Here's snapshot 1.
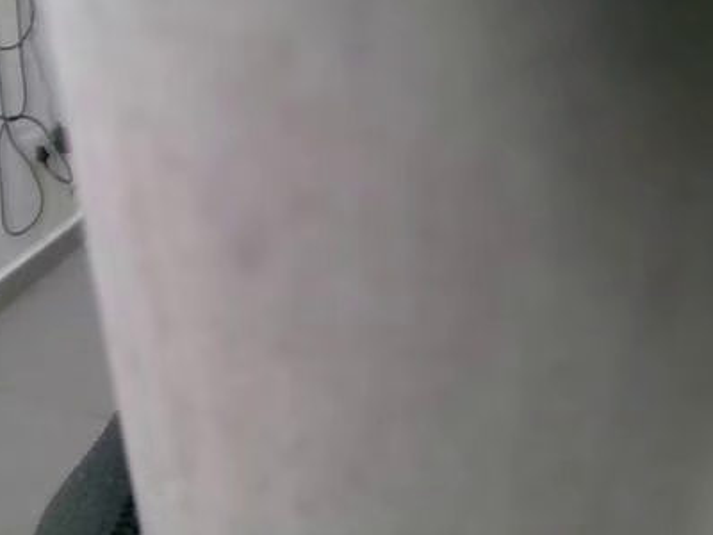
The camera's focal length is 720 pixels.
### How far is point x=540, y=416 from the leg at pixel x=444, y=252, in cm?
1.3

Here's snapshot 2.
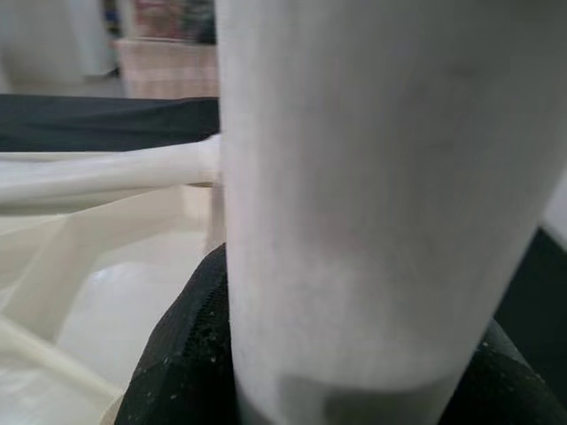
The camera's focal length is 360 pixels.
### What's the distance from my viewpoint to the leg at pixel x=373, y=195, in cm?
4.5

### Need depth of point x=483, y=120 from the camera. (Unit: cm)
4.1

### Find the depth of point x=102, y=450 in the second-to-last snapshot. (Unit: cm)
7.6

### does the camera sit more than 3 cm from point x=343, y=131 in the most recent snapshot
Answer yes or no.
Yes.

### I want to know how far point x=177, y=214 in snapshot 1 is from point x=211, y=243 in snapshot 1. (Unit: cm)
0.3

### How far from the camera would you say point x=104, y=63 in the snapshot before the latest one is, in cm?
4.8

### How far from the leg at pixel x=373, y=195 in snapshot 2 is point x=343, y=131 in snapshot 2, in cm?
0.9

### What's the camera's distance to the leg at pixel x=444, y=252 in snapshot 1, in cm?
4.6

